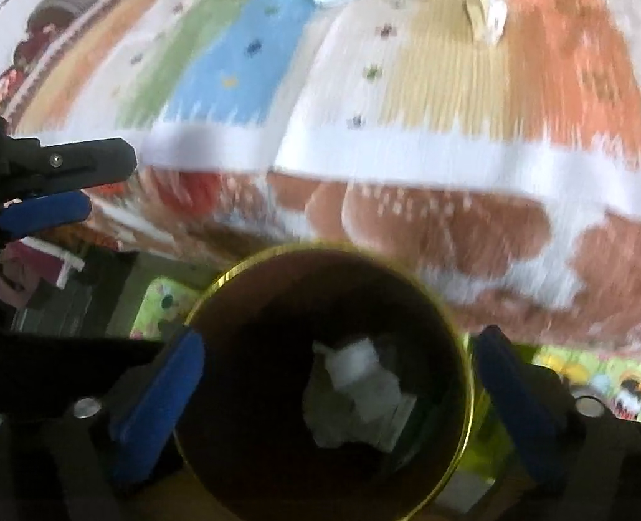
From the lens, the spot at pixel (x=465, y=318) is about 0.333 meters away.
The 3D distance between the spot at pixel (x=484, y=415) and the spot at pixel (x=465, y=318) comes to 0.335 meters.
Looking through the camera, the spot at pixel (x=293, y=38) is about 0.334 meters away.
Taking depth into account, the spot at pixel (x=192, y=205) and the spot at pixel (x=520, y=48) are 0.324 meters apart.
The spot at pixel (x=520, y=48) lies at roughly 0.251 meters from the camera.
Between the spot at pixel (x=457, y=104) and the spot at pixel (x=213, y=423), the more distant from the lens is the spot at pixel (x=213, y=423).
